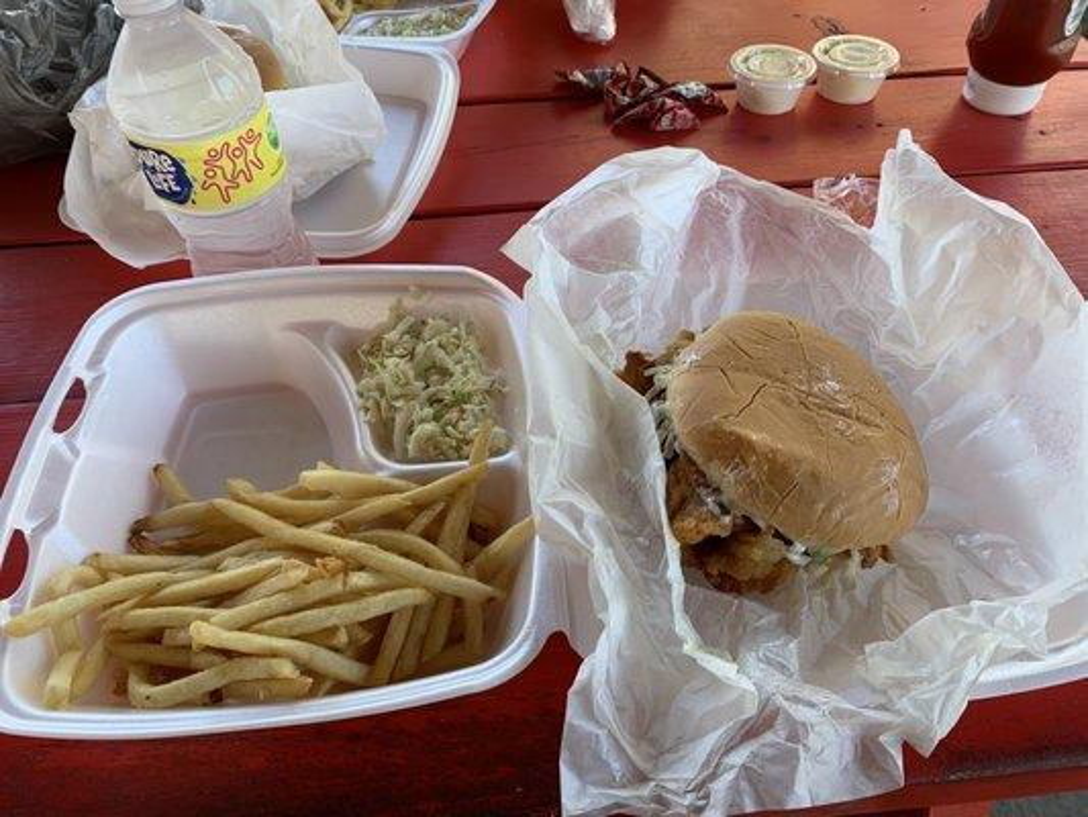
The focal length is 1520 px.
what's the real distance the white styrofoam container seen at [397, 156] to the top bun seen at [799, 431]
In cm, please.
34.9cm

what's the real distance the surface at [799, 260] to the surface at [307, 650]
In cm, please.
31.4cm

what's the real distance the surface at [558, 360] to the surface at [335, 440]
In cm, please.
15.5cm

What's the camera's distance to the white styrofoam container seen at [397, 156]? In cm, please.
88.8cm

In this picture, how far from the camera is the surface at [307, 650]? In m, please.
0.621m

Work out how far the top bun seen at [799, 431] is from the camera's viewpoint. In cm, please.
64.4cm

